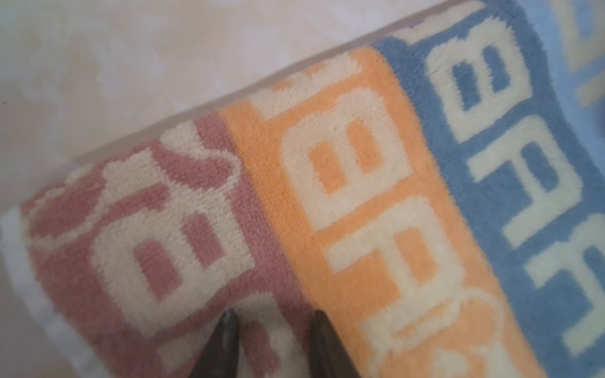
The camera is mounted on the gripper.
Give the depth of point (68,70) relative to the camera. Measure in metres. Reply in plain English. Looks like 0.099 m.
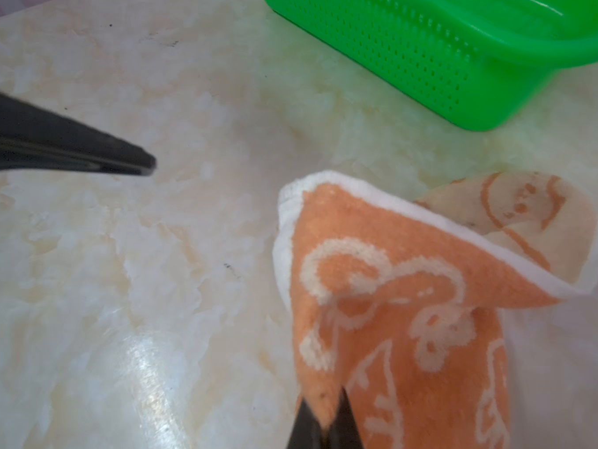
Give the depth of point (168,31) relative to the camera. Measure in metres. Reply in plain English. Looks like 0.361 m.
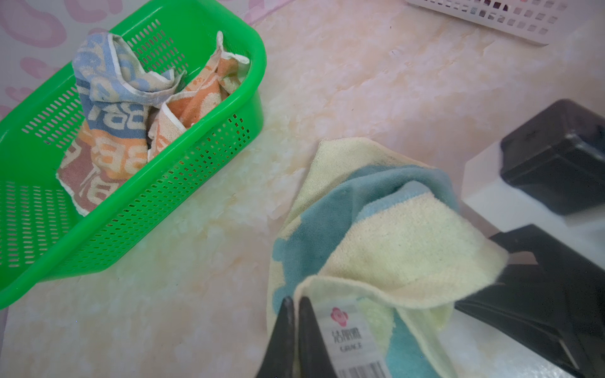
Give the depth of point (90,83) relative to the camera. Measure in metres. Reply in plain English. Looks like 0.279 m.
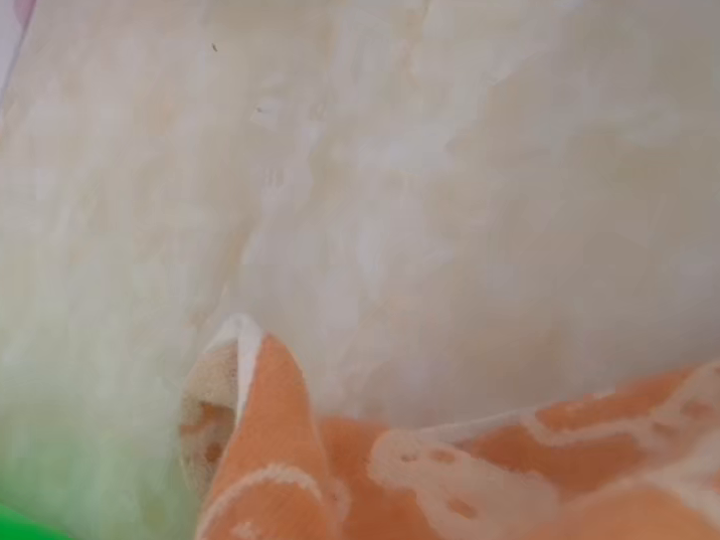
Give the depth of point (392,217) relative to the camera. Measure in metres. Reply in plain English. Looks like 0.256 m.
